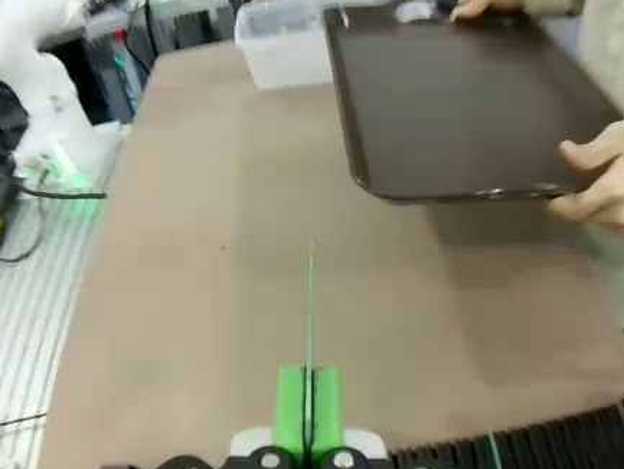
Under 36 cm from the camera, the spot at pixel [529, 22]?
No.
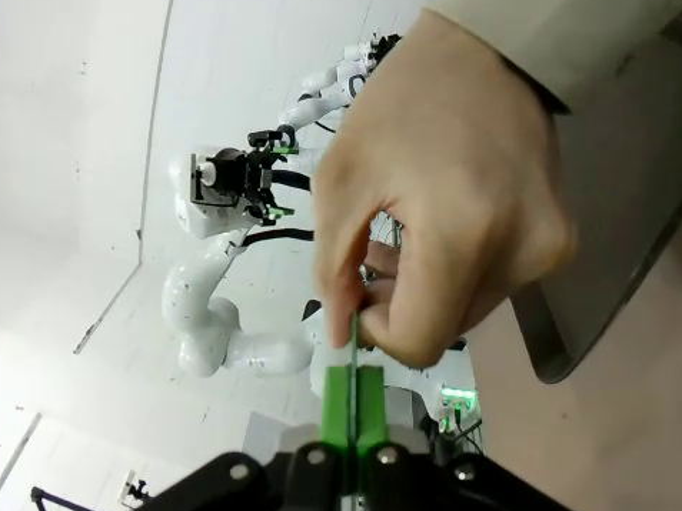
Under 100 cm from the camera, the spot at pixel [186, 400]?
No.
